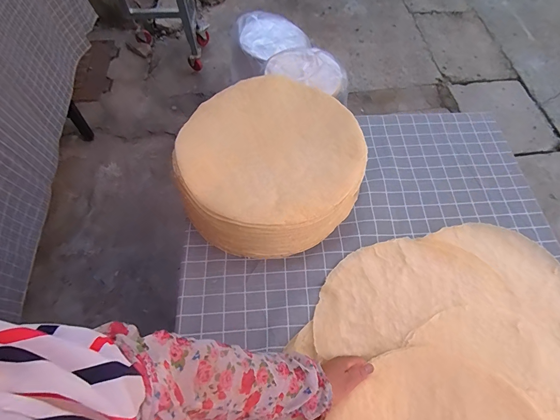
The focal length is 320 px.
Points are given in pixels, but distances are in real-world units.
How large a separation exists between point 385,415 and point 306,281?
0.25m

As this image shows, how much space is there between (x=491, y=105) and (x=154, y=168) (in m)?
1.98

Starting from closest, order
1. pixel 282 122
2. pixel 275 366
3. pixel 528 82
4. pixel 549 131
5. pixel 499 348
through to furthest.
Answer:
pixel 275 366
pixel 499 348
pixel 282 122
pixel 549 131
pixel 528 82

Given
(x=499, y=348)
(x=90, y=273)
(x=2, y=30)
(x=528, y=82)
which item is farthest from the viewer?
(x=528, y=82)

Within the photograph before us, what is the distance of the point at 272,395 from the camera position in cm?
41.6

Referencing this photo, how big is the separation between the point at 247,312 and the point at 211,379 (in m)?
0.25

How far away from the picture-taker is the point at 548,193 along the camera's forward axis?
5.237 feet

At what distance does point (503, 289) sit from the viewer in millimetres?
608

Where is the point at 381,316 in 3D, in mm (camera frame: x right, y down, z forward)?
(186, 196, 590)

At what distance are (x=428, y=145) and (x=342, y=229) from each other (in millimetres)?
341

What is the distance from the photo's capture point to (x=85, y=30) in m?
1.57

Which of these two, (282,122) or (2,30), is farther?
(2,30)

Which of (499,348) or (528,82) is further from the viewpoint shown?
(528,82)

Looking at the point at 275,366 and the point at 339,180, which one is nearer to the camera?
the point at 275,366

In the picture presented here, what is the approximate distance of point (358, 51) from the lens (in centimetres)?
218.2

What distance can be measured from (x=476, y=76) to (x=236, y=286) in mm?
2223

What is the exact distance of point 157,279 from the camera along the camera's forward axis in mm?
1359

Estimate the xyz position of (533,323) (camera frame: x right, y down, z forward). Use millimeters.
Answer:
(460, 206, 575)

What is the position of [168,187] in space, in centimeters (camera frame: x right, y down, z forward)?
(-55.2, -11.1, 163.1)

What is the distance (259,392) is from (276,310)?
208 mm

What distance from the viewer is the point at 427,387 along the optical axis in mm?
503

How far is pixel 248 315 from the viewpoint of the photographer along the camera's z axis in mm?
607

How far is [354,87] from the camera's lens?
2.01 metres
